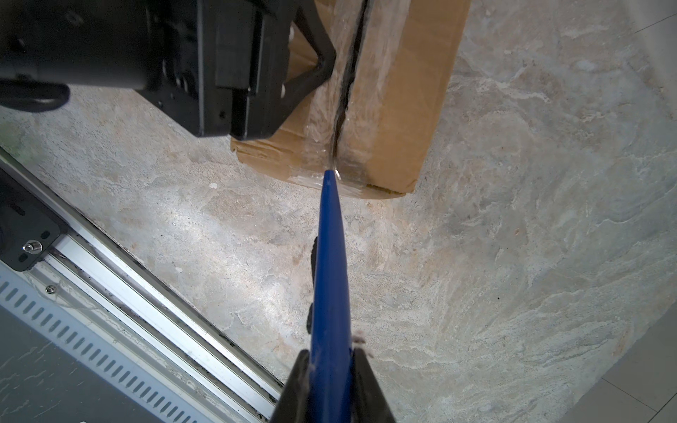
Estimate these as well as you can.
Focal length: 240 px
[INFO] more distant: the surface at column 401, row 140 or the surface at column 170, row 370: the surface at column 170, row 370
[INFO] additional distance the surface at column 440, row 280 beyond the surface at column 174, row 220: 2.6in
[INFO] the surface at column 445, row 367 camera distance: 15.1in
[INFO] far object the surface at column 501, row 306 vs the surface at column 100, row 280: the surface at column 501, row 306
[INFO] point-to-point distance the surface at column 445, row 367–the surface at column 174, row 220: 17.7in
